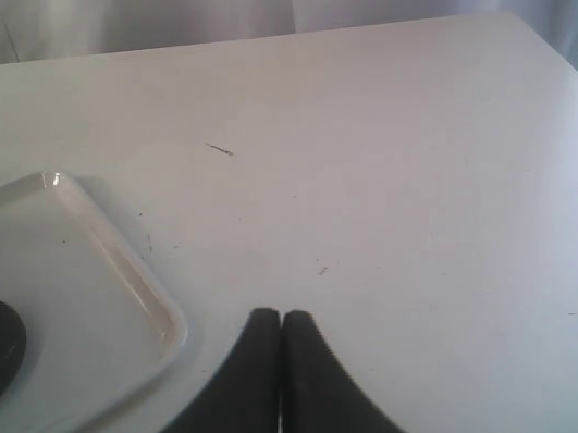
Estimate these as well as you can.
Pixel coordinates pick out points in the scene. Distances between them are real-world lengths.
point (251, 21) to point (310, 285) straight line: 44.6 cm
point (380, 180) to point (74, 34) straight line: 48.1 cm
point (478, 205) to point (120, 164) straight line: 29.6 cm
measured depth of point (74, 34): 67.4 cm
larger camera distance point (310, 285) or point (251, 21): point (251, 21)
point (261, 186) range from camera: 41.4 cm
